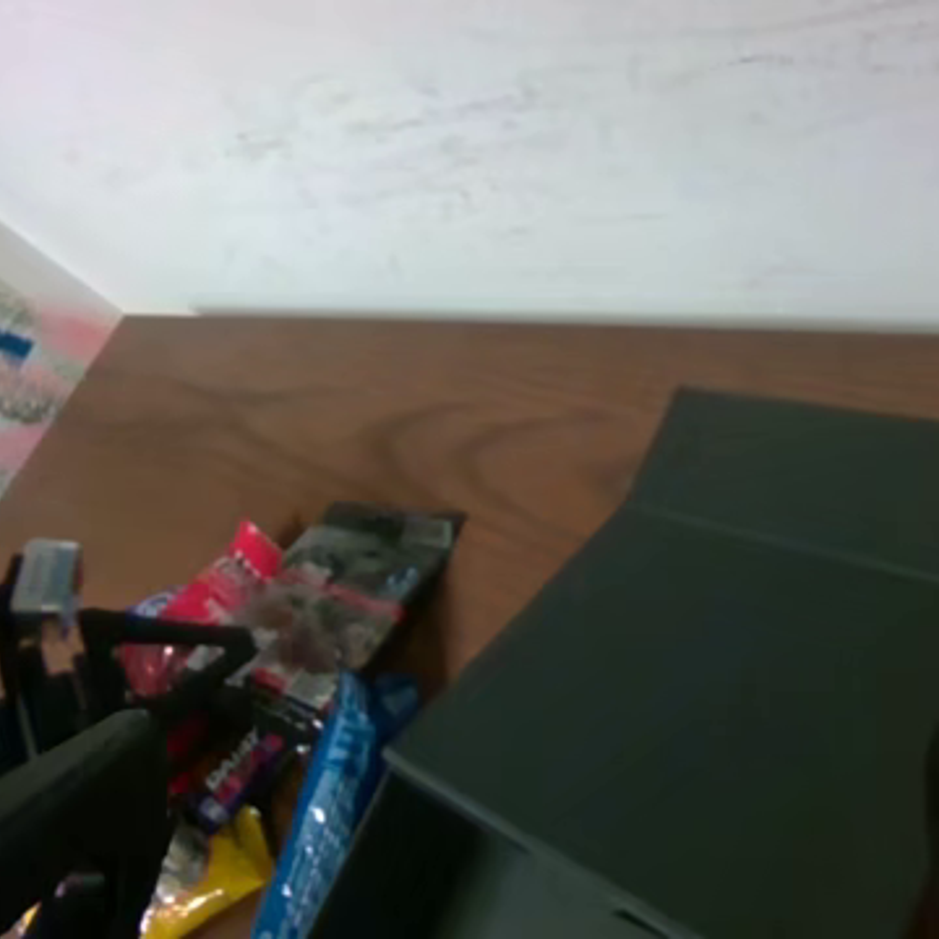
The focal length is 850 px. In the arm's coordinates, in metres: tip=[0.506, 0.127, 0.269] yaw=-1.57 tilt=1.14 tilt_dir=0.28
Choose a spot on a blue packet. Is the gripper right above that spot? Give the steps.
Blue packet: pixel (371, 713)
Going straight down, the gripper lands: below the picture
Gap right in the picture ≈ -0.240 m
Gap up in the picture ≈ 0.126 m
Picture right, in the arm's axes = (cos(yaw), sin(yaw)) = (cos(-1.57), sin(-1.57)) = (0.001, -1.000)
Picture up, in the arm's axes = (-sin(yaw), cos(yaw)) = (1.000, 0.001)
Move = gap right × picture right + gap up × picture up = -0.240 × (0.001, -1.000) + 0.126 × (1.000, 0.001) = (0.126, 0.240) m
Goal = tip + move = (0.506, 0.127) + (0.126, 0.240) = (0.632, 0.367) m
Distance to move = √(0.126² + 0.240²) = 0.271 m
Lined up (within 0.02 m)? 0.271 ≥ 0.02, so no
